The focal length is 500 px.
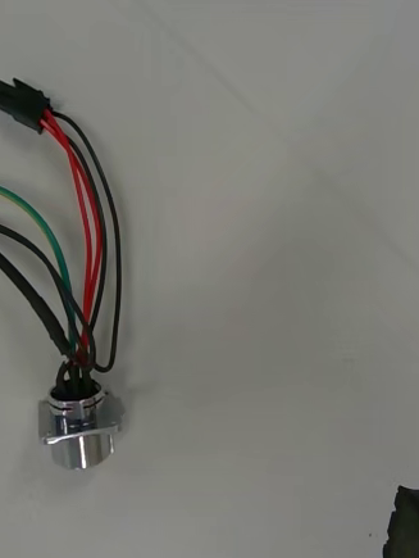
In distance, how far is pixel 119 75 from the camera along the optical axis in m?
0.233

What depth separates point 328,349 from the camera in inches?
9.50

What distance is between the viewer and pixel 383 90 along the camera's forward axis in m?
0.260

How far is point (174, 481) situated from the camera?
0.221 meters

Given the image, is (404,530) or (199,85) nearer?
(404,530)

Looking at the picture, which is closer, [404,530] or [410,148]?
[404,530]

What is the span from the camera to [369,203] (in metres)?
0.252

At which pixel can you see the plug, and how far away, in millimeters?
(18, 105), 215 millimeters

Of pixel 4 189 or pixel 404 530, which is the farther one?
pixel 4 189

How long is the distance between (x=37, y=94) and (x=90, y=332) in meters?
0.109

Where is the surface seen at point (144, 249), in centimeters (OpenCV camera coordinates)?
(-3.0, -1.3, 22.8)

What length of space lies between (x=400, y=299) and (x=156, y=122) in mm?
145

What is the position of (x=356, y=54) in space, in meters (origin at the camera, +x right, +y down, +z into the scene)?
(0.075, -0.114, 0.258)

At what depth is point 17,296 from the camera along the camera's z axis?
0.216 m

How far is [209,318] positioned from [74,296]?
6.1 centimetres

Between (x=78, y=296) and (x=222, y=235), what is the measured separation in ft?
0.235

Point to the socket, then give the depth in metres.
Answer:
(80,435), 0.195 metres

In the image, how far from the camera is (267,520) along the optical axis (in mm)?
228

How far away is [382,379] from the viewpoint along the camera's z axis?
0.245 m
